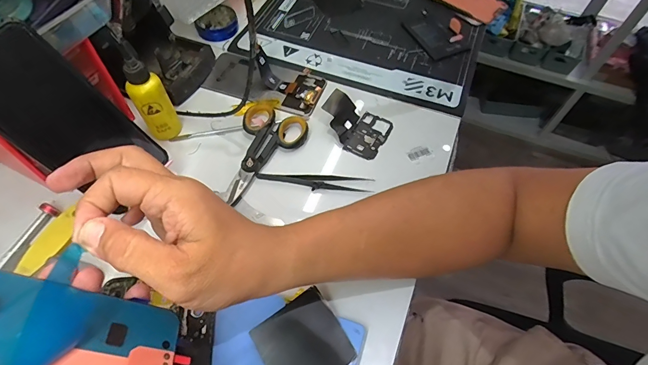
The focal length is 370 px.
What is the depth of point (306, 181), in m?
0.407
